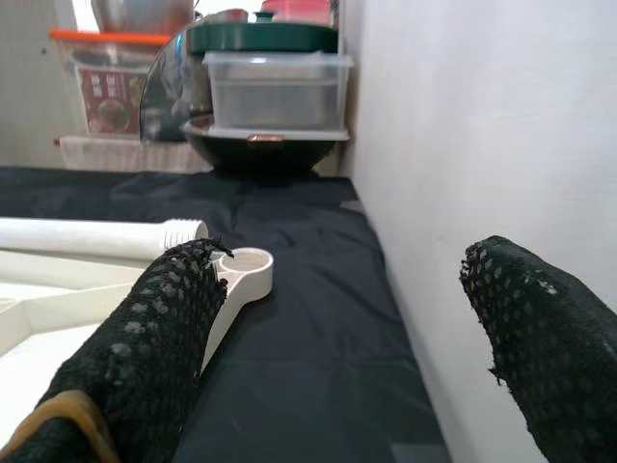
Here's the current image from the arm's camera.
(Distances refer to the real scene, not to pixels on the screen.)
distance from pixel (168,330) to pixel (553,81) is roughly two hundred twelve millimetres
The camera sees pixel (168,330) at a depth of sixty-eight millimetres.
The Euclidean distance from pixel (167,420) to pixel (167,225) measures three hundred forty-three millimetres.
Measured from the camera, the closer of pixel (167,225) and pixel (553,81) is pixel (553,81).
The distance from the camera to pixel (507,323) is eighty-two millimetres.
The camera is separated from pixel (146,323) by sixty-five millimetres.
The Euclidean distance from pixel (104,327) to pixel (146,323) measures six millimetres.
